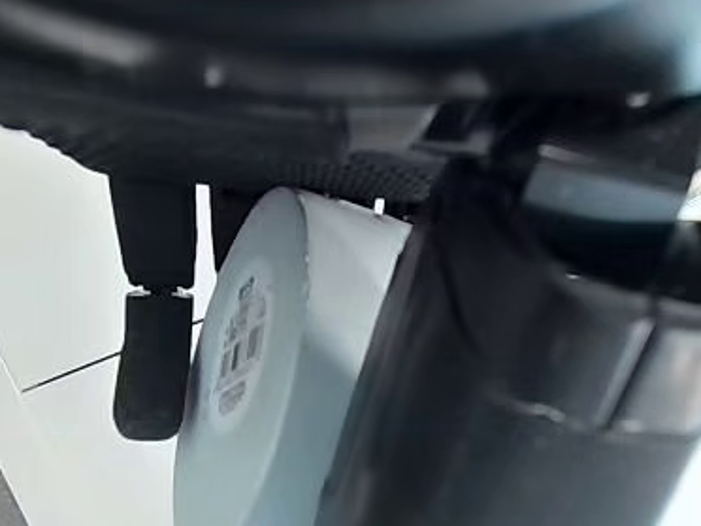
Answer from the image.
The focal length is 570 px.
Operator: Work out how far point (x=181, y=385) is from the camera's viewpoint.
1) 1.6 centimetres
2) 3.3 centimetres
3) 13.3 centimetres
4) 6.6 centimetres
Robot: 3
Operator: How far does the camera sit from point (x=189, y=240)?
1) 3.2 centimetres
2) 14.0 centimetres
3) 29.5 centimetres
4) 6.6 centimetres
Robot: 2
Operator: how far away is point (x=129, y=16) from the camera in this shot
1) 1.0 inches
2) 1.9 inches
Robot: 2
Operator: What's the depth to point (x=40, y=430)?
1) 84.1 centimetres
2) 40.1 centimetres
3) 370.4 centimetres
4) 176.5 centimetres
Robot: 1
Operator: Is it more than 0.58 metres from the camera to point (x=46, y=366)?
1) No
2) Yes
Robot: 2
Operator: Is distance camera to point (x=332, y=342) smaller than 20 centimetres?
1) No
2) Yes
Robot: 2
